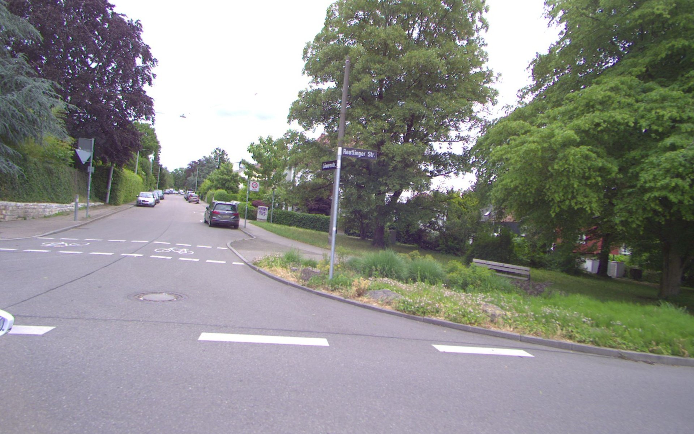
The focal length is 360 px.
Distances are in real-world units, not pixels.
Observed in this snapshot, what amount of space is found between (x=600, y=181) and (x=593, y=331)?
5.38 metres

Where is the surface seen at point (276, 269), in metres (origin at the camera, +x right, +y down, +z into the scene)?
(-1.84, 1.04, 9.12)

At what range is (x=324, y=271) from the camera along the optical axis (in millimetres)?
8689

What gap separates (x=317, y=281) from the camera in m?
7.80

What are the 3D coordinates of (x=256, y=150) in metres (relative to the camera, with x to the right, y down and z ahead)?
(-11.12, -8.85, 43.13)

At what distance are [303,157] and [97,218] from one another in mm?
12257

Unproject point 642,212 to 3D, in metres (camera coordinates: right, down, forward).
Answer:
(7.73, -0.37, 9.40)

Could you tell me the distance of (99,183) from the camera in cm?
3226

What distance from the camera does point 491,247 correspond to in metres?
21.1

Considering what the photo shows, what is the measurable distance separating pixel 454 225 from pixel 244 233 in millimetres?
15308

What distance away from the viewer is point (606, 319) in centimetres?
645

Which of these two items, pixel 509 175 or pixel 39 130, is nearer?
pixel 509 175

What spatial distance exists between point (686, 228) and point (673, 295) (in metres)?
2.53

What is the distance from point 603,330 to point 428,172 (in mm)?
15978

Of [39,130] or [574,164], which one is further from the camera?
[39,130]

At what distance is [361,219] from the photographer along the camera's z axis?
28.0m

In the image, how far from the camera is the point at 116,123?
95.0ft

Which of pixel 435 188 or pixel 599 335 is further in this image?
pixel 435 188

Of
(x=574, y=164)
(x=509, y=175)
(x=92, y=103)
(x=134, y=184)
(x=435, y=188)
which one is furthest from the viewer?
(x=134, y=184)

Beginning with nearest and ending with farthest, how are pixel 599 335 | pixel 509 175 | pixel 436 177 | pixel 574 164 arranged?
pixel 599 335
pixel 574 164
pixel 509 175
pixel 436 177

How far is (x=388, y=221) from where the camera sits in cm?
1907

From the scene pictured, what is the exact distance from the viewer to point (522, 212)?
12535 mm

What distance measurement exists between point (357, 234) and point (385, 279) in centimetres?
2384
